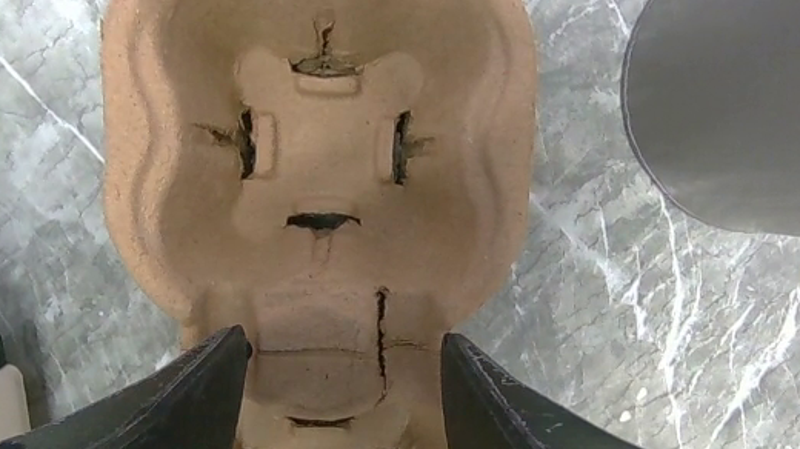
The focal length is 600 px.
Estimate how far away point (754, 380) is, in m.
0.228
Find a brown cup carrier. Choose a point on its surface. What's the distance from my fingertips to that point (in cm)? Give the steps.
Where the fingertips would meet: at (341, 343), depth ≈ 14.9 cm
Brown cup carrier: at (322, 63), depth ≈ 18.0 cm
Forward = object depth - fingertip depth = 18.0 - 14.9 = 3.1 cm
Right of the fingertips ≈ -0.7 cm
Down from the fingertips ≈ -8.0 cm
Straight-line distance = √(forward² + right² + down²) = √(3.1² + (-0.7)² + (-8.0)²) = 8.6 cm
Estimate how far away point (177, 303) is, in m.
0.151
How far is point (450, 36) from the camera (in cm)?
15.7
